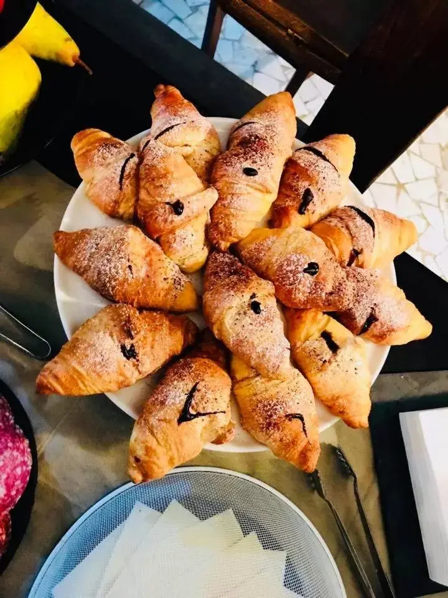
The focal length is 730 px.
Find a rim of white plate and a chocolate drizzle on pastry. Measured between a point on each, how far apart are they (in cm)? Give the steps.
Rim of white plate: pixel (121, 403), depth ~ 61.1 cm
Chocolate drizzle on pastry: pixel (187, 408), depth ~ 58.5 cm
Offset across the image ~ 5.7 cm
Depth offset = 61.1 - 58.5 = 2.6 cm
Total distance = sqrt(offset across the image**2 + depth offset**2) = sqrt(5.7**2 + 2.6**2) = 6.3 cm
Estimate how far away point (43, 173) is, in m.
0.71
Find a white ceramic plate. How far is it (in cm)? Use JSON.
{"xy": [91, 304], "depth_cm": 62.9}
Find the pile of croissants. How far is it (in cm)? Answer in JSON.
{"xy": [236, 284], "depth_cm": 61.5}
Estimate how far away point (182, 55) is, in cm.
77.4
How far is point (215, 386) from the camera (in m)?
0.59
